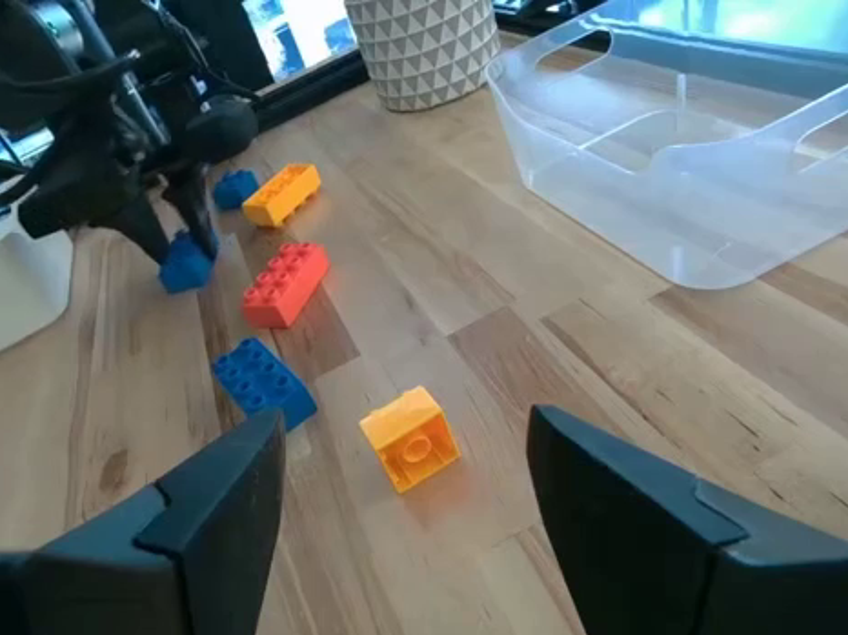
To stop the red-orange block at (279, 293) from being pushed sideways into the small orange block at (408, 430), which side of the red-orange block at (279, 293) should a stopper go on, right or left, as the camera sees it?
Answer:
right
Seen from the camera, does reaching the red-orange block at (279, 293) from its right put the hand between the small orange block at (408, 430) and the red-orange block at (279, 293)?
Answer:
yes
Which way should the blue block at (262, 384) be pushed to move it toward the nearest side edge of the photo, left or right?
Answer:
left
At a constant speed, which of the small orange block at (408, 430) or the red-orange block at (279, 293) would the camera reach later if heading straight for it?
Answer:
the red-orange block
